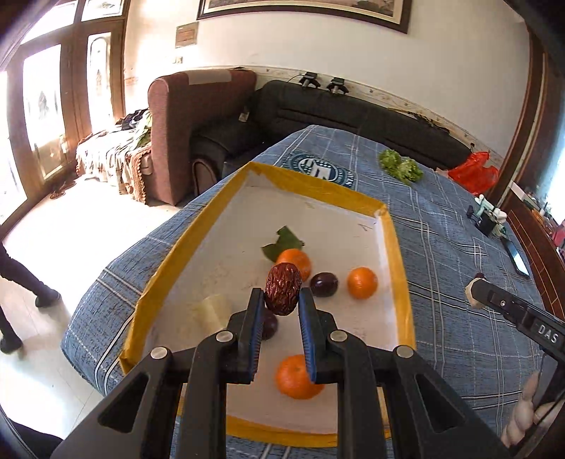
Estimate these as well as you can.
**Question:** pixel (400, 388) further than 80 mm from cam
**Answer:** no

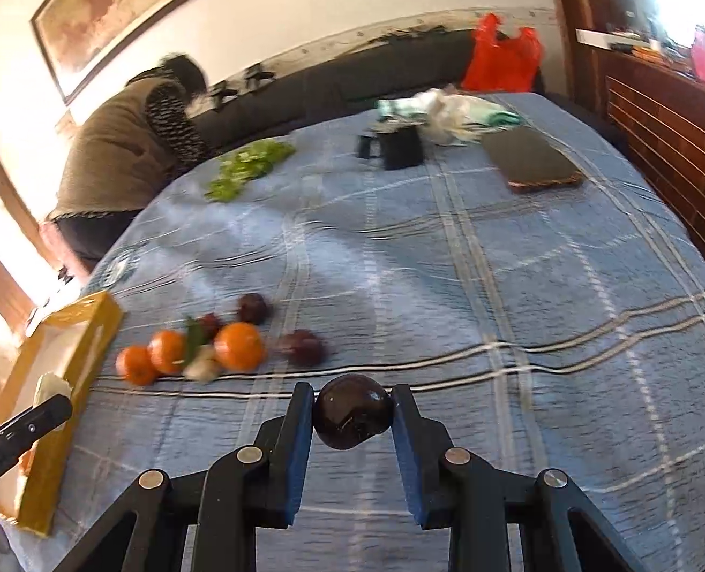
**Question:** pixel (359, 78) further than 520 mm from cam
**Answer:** yes

